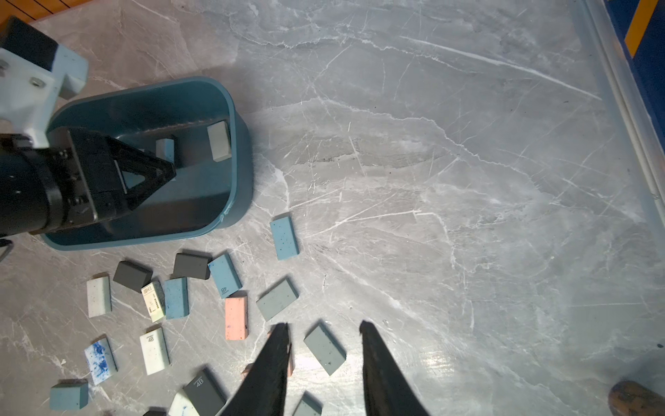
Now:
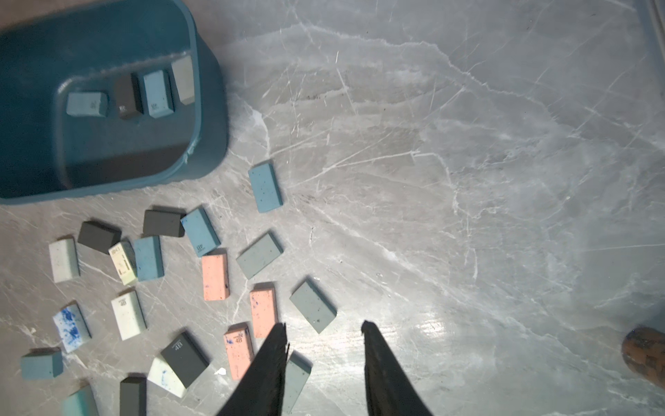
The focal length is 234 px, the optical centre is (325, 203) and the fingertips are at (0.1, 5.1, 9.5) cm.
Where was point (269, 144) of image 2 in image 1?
[288, 198]
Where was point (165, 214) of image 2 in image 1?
[193, 257]
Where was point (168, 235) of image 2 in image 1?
[196, 277]
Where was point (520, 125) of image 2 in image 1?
[508, 192]
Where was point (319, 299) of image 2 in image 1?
[330, 343]
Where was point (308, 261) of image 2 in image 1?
[321, 306]
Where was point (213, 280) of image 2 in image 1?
[235, 321]
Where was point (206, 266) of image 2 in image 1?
[229, 307]
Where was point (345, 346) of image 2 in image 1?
[354, 389]
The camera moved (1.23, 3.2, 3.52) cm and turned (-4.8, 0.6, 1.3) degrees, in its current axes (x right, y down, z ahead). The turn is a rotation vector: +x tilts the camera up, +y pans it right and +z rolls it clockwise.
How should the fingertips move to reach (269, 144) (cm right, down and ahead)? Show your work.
Same point in image 1: (288, 198)
Lens distortion: small, but non-square pixels can throw off triangulation
Depth ~ 25.7 cm
Right of the camera ~ -6.2 cm
Down from the camera ~ -6.0 cm
Offset = (right, down, depth) - fingertips = (-6.2, -6.0, 25.7) - (0.1, 5.1, 9.5) = (-6.3, -11.1, 16.2) cm
Between the fingers? no
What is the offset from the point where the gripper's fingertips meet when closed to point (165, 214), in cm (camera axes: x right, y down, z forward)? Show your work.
Same point in image 1: (193, 257)
Lens distortion: small
With the camera's turn undone = (193, 257) rotated by (4.8, -0.6, -1.3) degrees = (193, 240)
Parallax in x = 193 - 165 = 28 px
Pixels from centre = 193 - 325 = -132 px
Depth = (focal length * move right - pixels from centre * move ahead) / parallax = (234 * 1.23 - (-132) * 3.52) / 28 = (287.82 - (-464.64)) / 28 = 752.46 / 28 = 26.9 cm
Right of the camera = (x - centre x) * depth / focal length = (165 - 325) * 26.9 / 234 = -18.4 cm
Down from the camera = (y - centre y) * depth / focal length = (214 - 203) * 26.9 / 234 = 1.3 cm
Offset = (right, down, depth) - fingertips = (-18.4, 1.3, 26.9) - (0.1, 5.1, 9.5) = (-18.5, -3.8, 17.4) cm
Between the fingers? no
